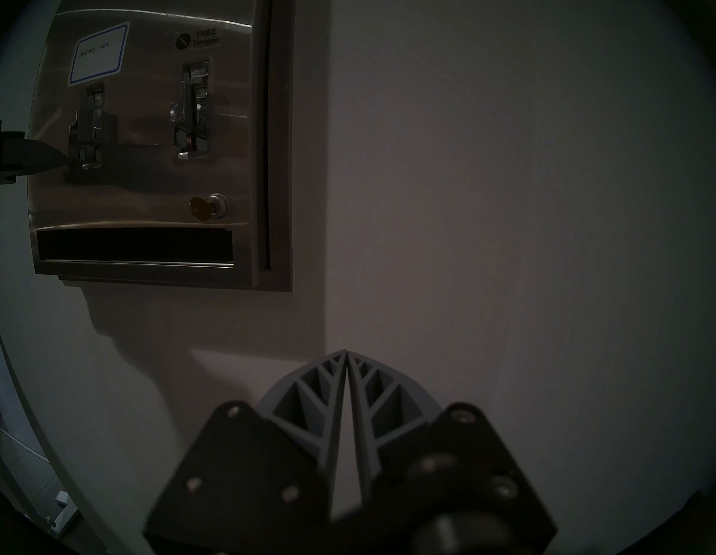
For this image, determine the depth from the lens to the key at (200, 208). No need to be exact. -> About 9in.
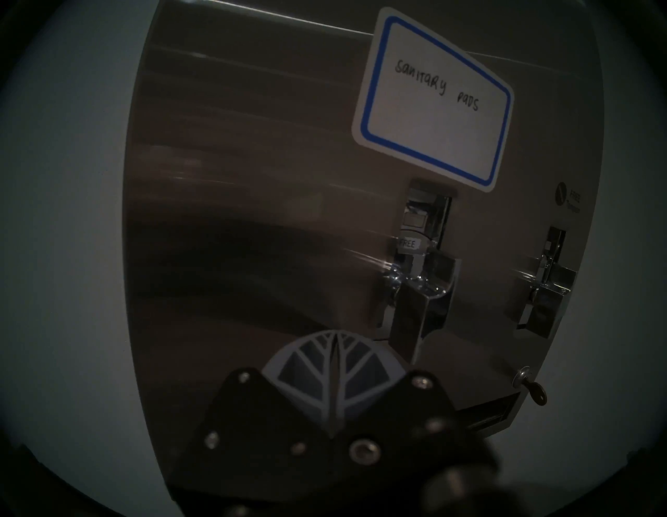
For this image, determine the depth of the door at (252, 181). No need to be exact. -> About 4in.
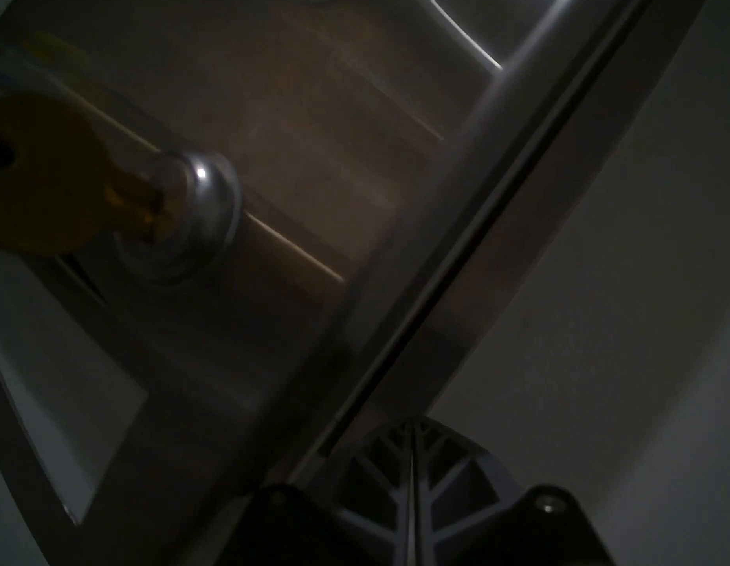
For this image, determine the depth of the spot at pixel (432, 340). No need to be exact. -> About 6in.
